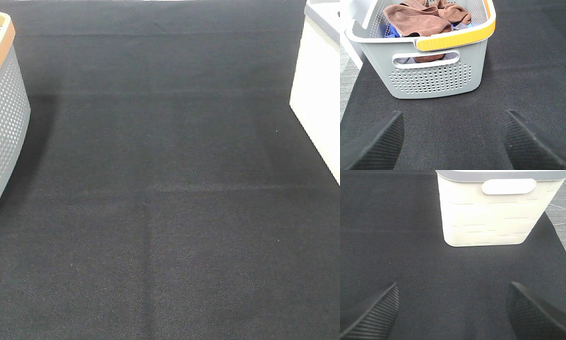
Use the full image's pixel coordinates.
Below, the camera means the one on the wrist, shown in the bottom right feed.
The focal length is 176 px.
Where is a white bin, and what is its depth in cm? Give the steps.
Location: (495, 209)
Edge pixels: (440, 208), (545, 208)
Apparent size = 545 − 440 = 105 px
True size ≈ 20.2 cm
Depth = focal length × true size ÷ apparent size = 176 × 20.2 ÷ 105 = 33.9 cm
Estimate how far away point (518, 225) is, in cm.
37.9
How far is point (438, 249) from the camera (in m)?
0.427
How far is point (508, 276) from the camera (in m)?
0.385
